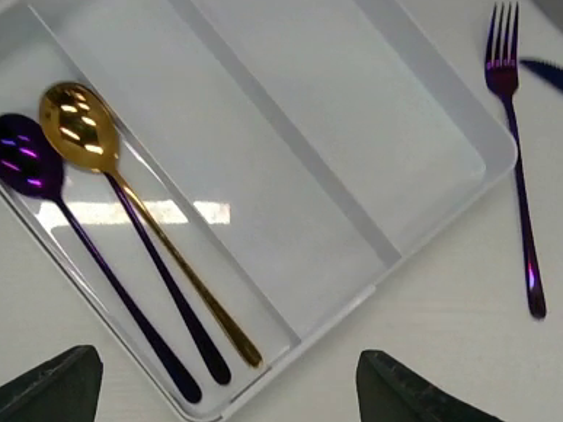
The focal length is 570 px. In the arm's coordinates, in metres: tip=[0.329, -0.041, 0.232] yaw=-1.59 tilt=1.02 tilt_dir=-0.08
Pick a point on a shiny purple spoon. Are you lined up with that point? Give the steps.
Shiny purple spoon: pixel (24, 159)
Spot straight below the gripper: (205, 367)
Gap right in the image ≈ -0.110 m
Gap up in the image ≈ 0.121 m
Image right, in the arm's axes = (cos(yaw), sin(yaw)) = (cos(-1.59), sin(-1.59)) = (-0.019, -1.000)
Image up, in the arm's axes = (-sin(yaw), cos(yaw)) = (1.000, -0.019)
Move = gap right × image right + gap up × image up = -0.110 × (-0.019, -1.000) + 0.121 × (1.000, -0.019) = (0.123, 0.108) m
Target = tip + move = (0.329, -0.041) + (0.123, 0.108) = (0.452, 0.067) m
Distance to move = √(0.123² + 0.108²) = 0.164 m
Lined up (within 0.02 m)? 0.164 ≥ 0.02, so no
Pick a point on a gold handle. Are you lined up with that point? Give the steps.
Gold handle: pixel (246, 348)
Spot straight below the gripper: (205, 367)
Gap right in the image ≈ 0.026 m
Gap up in the image ≈ 0.011 m
Image right, in the arm's axes = (cos(yaw), sin(yaw)) = (cos(-1.59), sin(-1.59)) = (-0.019, -1.000)
Image up, in the arm's axes = (-sin(yaw), cos(yaw)) = (1.000, -0.019)
Move = gap right × image right + gap up × image up = 0.026 × (-0.019, -1.000) + 0.011 × (1.000, -0.019) = (0.011, -0.026) m
Target = tip + move = (0.329, -0.041) + (0.011, -0.026) = (0.340, -0.067) m
Distance to move = √(0.011² + (-0.026)²) = 0.028 m
Lined up (within 0.02 m)? 0.028 ≥ 0.02, so no
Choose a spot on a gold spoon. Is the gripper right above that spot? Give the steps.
Gold spoon: pixel (77, 122)
Spot straight below the gripper: (205, 367)
Gap right in the image ≈ -0.079 m
Gap up in the image ≈ 0.142 m
Image right, in the arm's axes = (cos(yaw), sin(yaw)) = (cos(-1.59), sin(-1.59)) = (-0.019, -1.000)
Image up, in the arm's axes = (-sin(yaw), cos(yaw)) = (1.000, -0.019)
Move = gap right × image right + gap up × image up = -0.079 × (-0.019, -1.000) + 0.142 × (1.000, -0.019) = (0.144, 0.076) m
Target = tip + move = (0.329, -0.041) + (0.144, 0.076) = (0.473, 0.035) m
Distance to move = √(0.144² + 0.076²) = 0.163 m
Lined up (within 0.02 m)? 0.163 ≥ 0.02, so no
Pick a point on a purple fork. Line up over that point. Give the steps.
Purple fork: pixel (502, 76)
Spot straight below the gripper: (205, 367)
Gap right in the image ≈ 0.201 m
Gap up in the image ≈ 0.201 m
Image right, in the arm's axes = (cos(yaw), sin(yaw)) = (cos(-1.59), sin(-1.59)) = (-0.019, -1.000)
Image up, in the arm's axes = (-sin(yaw), cos(yaw)) = (1.000, -0.019)
Move = gap right × image right + gap up × image up = 0.201 × (-0.019, -1.000) + 0.201 × (1.000, -0.019) = (0.197, -0.205) m
Target = tip + move = (0.329, -0.041) + (0.197, -0.205) = (0.526, -0.246) m
Distance to move = √(0.197² + (-0.205)²) = 0.284 m
Already lined up (within 0.02 m)? 0.284 ≥ 0.02, so no
